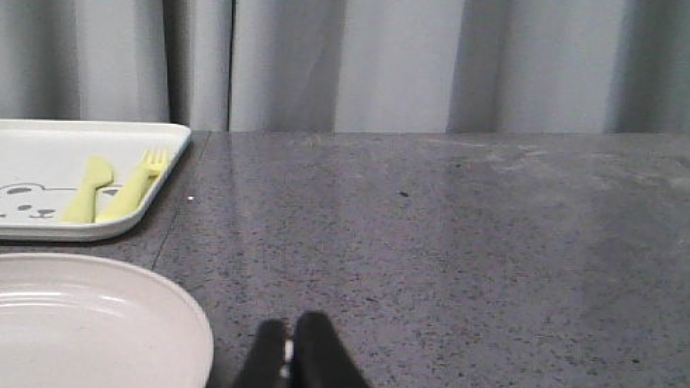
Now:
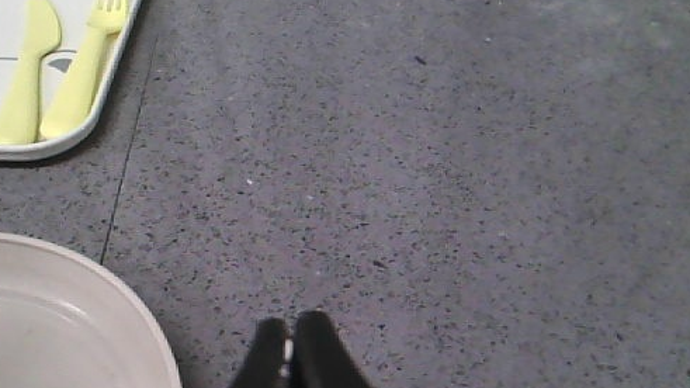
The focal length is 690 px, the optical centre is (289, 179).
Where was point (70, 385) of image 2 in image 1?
[114, 360]
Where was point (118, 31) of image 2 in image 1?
[158, 174]
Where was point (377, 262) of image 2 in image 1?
[369, 298]
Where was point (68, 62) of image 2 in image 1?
[117, 191]
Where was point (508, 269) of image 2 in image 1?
[479, 303]
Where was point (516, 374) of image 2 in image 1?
[487, 359]
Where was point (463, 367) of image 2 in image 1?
[442, 355]
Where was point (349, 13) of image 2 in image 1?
[345, 170]
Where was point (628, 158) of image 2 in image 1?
[578, 246]
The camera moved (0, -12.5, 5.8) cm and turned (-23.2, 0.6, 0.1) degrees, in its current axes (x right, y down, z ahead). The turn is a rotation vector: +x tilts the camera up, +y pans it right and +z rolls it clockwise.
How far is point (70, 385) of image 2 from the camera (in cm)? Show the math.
Match in image 1: (114, 360)
Lens distortion: small
With the camera's turn undone = (114, 360) rotated by (23.2, -0.6, -0.1) degrees = (110, 76)
Shift in y = 76 - 385 = -309 px
Pixels from centre = 76 - 179 = -103 px
Depth = (focal length · move down - pixels from centre · move ahead) / shift = (690 · (-12.5) - (-103) · 5.8) / (-309) = (-8625 - (-597.4)) / (-309) = -8027.6 / (-309) = 26.0 cm
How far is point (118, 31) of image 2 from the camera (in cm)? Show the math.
Match in image 1: (158, 174)
Lens distortion: small
With the camera's turn undone = (158, 174) rotated by (23.2, -0.6, -0.1) degrees = (138, -123)
Shift in y = -123 - 31 = -154 px
Pixels from centre = -123 - 179 = -302 px
Depth = (focal length · move down - pixels from centre · move ahead) / shift = (690 · (-12.5) - (-302) · 5.8) / (-154) = (-8625 - (-1751.6)) / (-154) = -6873.4 / (-154) = 44.6 cm
